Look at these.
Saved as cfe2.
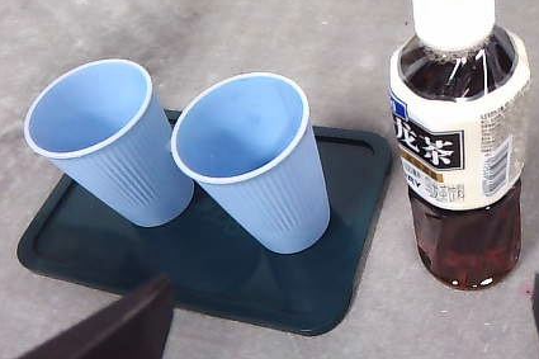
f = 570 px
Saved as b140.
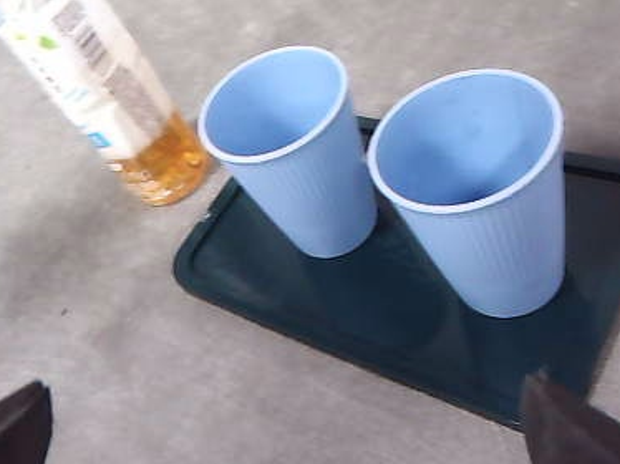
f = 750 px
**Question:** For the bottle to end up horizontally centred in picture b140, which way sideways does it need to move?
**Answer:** right

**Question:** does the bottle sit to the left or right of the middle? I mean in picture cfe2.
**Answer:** right

